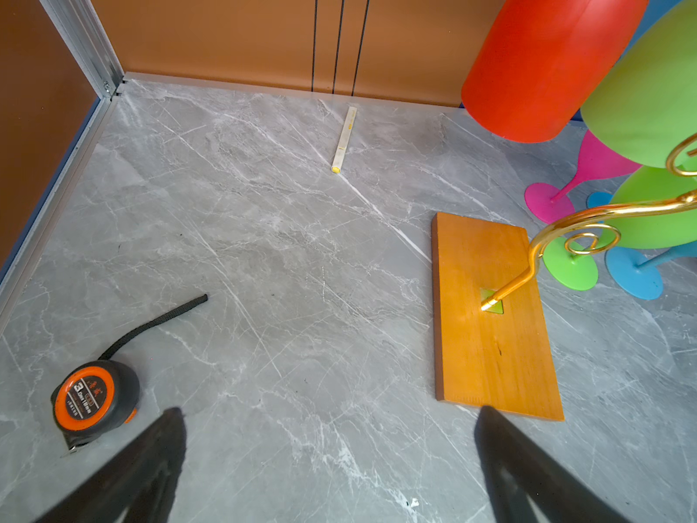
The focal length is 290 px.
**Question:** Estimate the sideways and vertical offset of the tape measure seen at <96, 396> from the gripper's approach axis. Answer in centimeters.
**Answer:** Left 18.9 cm, then down 11.5 cm.

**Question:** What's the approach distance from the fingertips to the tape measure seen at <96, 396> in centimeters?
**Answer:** 10.7 cm.

